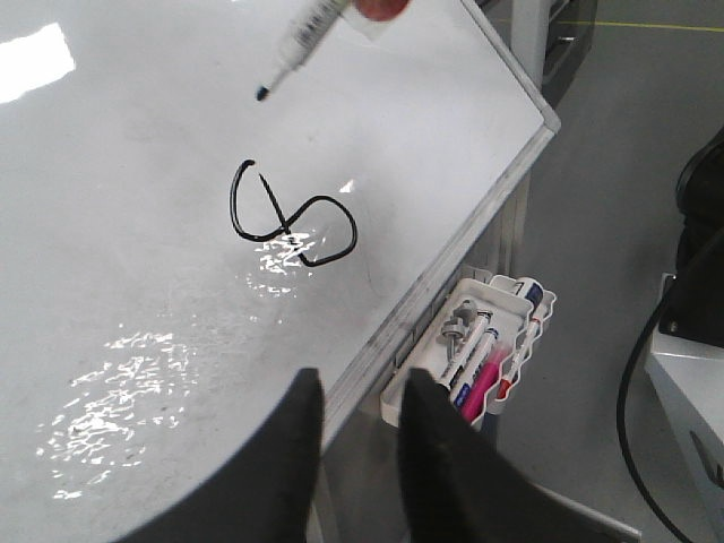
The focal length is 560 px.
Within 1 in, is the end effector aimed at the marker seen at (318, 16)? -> no
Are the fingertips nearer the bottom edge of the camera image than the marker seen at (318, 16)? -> yes
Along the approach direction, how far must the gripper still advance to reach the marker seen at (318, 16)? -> 162 mm
